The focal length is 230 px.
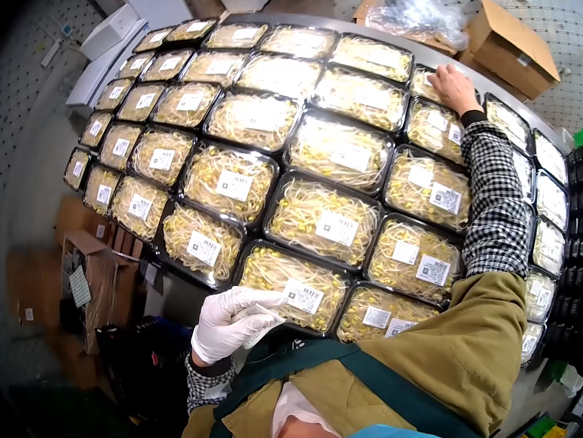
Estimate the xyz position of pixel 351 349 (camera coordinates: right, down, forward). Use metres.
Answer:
(0.076, 0.173, 0.266)

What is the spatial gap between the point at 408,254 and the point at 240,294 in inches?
10.28

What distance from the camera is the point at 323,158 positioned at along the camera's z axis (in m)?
0.39

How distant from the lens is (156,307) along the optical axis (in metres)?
1.55

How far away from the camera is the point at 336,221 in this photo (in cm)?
36.6

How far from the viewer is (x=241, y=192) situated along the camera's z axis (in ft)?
1.26

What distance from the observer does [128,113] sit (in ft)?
1.56

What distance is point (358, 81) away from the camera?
0.39 meters

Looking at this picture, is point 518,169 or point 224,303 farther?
point 518,169

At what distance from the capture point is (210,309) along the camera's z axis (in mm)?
230

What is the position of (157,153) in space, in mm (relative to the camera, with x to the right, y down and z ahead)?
(-286, -136, 419)

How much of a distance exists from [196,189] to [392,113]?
15.38 inches

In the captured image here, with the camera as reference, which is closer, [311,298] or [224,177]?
[311,298]

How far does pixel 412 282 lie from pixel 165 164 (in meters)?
0.51

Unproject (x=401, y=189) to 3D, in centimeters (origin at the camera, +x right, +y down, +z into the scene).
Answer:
(18.5, -5.0, 36.4)

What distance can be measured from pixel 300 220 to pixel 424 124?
0.29 meters

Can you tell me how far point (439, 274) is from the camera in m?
0.33

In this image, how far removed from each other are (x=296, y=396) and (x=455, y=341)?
0.19 meters

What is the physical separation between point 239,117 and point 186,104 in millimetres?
143

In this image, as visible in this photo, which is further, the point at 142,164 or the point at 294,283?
the point at 142,164

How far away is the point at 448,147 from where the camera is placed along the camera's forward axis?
0.34 meters
